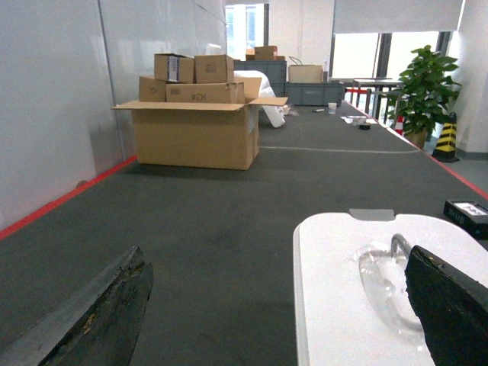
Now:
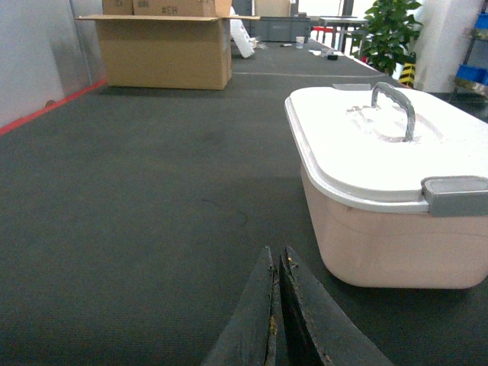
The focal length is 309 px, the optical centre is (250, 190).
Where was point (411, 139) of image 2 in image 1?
hidden
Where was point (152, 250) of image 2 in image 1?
out of view
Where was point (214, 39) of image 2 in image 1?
[240, 123]
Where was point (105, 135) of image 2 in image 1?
[120, 229]
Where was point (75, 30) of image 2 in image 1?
[113, 113]
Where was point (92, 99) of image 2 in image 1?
[120, 180]
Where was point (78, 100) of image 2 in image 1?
[106, 181]
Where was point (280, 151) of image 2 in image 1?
hidden
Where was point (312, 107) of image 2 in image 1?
[320, 252]
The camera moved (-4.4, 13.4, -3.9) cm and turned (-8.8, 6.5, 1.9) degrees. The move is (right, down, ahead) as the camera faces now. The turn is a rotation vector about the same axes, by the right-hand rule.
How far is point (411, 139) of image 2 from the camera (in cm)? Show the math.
Match in image 1: hidden, so can't triangulate
Estimated depth ≈ 34.1 cm
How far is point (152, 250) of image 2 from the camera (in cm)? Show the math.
Match in image 1: out of view, so can't triangulate
Estimated depth ≈ 41.6 cm
